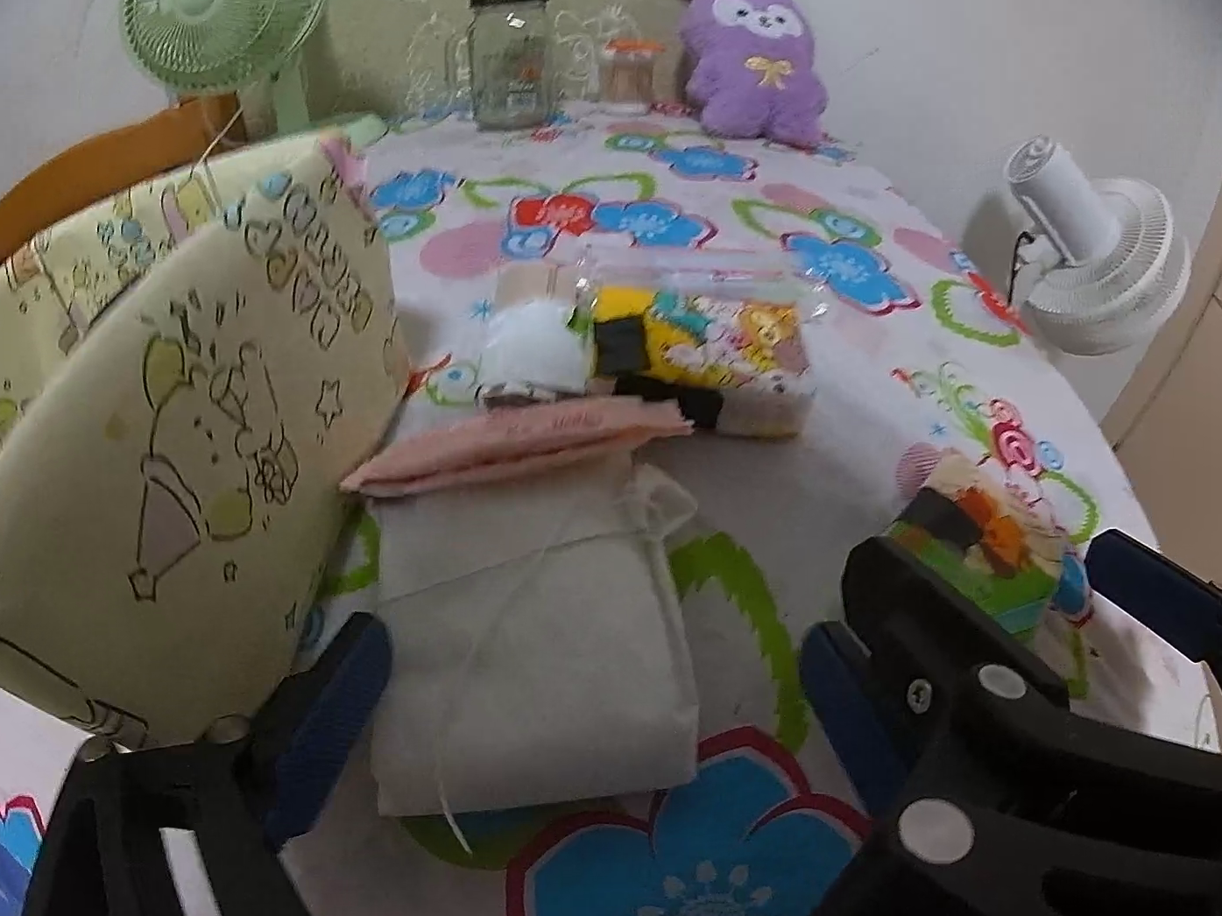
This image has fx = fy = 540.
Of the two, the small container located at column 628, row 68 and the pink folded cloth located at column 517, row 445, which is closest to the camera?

pink folded cloth

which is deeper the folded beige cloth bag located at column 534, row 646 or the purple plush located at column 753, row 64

purple plush

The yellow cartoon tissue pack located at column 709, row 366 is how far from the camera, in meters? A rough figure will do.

0.16

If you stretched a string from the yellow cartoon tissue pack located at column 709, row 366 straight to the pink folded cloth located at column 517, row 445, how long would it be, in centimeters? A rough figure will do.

7

